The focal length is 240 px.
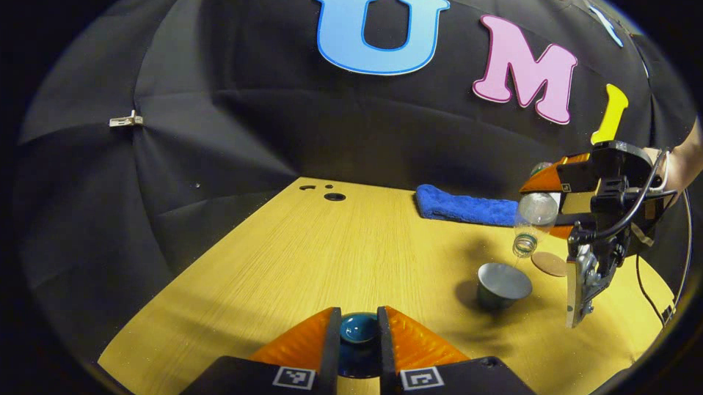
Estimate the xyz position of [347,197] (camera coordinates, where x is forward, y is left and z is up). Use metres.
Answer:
(0.589, 0.010, 0.000)

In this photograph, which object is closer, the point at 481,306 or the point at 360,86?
the point at 481,306

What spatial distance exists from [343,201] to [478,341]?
447 millimetres

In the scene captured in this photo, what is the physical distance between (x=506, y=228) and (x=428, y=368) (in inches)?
21.36

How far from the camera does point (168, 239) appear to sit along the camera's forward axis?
1.683 ft

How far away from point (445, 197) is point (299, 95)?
0.477 metres

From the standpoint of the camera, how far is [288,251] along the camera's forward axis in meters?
0.338

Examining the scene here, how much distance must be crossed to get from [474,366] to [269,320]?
0.688ft

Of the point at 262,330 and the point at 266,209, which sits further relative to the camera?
the point at 266,209

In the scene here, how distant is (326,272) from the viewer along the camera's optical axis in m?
0.300

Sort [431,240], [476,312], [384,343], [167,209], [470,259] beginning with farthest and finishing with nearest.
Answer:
[167,209], [431,240], [470,259], [476,312], [384,343]

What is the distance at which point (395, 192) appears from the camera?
2.138 ft

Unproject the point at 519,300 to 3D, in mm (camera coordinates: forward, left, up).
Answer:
(237, -237, -162)

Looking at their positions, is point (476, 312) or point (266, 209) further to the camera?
point (266, 209)

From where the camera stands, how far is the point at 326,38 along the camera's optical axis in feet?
1.428

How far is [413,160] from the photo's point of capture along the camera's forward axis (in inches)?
23.61

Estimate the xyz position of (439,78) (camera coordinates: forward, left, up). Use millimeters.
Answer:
(474, -212, 333)

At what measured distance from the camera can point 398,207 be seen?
1.816 ft

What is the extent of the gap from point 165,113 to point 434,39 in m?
0.714

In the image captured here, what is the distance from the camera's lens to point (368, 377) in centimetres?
9.0

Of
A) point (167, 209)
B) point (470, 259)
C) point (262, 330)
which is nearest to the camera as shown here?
point (262, 330)

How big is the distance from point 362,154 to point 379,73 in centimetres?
24.4

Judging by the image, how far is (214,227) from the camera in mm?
616
